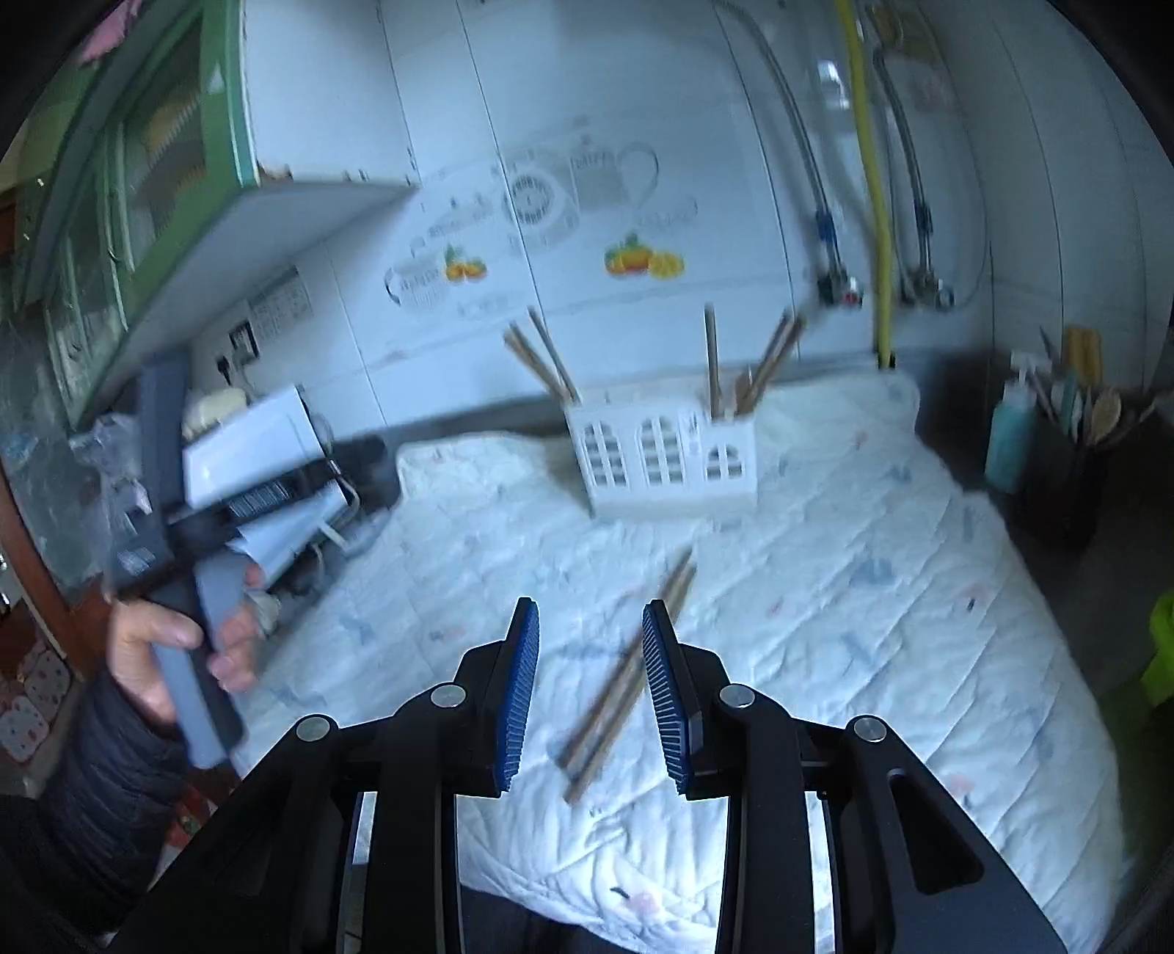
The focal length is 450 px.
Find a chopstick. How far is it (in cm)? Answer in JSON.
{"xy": [515, 339], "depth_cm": 42.0}
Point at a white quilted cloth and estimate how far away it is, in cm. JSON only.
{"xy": [878, 588], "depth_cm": 31.2}
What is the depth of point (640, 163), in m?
0.439
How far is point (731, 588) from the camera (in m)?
0.368
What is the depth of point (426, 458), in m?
0.687
